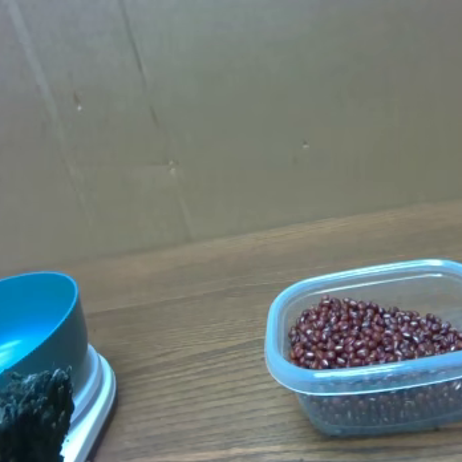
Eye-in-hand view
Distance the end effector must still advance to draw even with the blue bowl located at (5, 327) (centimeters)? 24.8cm
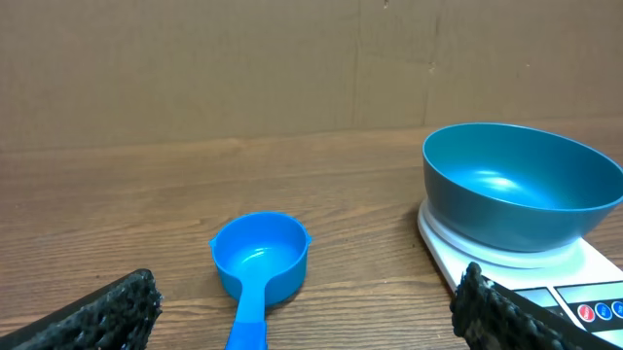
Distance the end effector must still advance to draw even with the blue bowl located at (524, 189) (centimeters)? 24.2cm
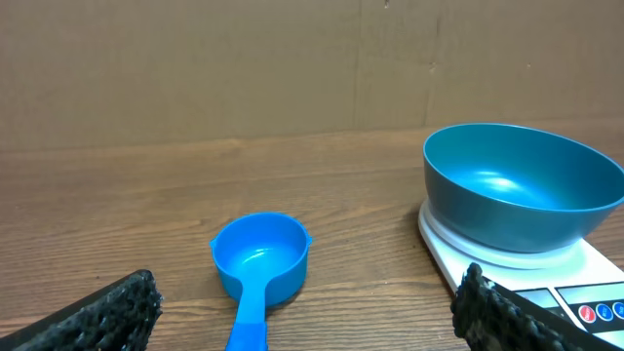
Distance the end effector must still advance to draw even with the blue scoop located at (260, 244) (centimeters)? 19.5cm
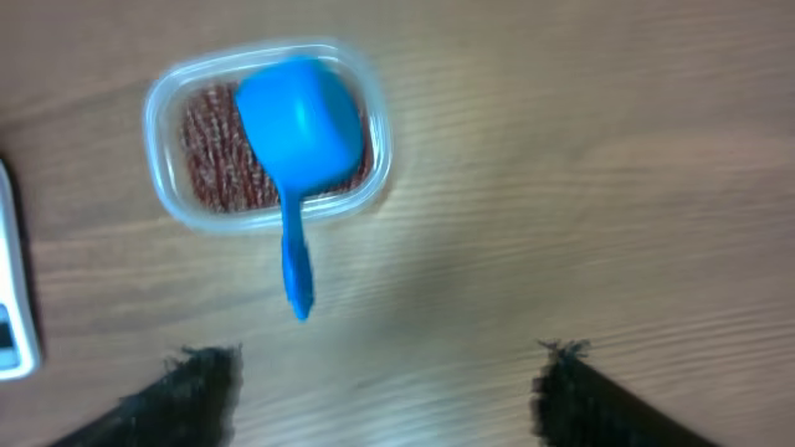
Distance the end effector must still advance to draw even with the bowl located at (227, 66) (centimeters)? 21.7cm
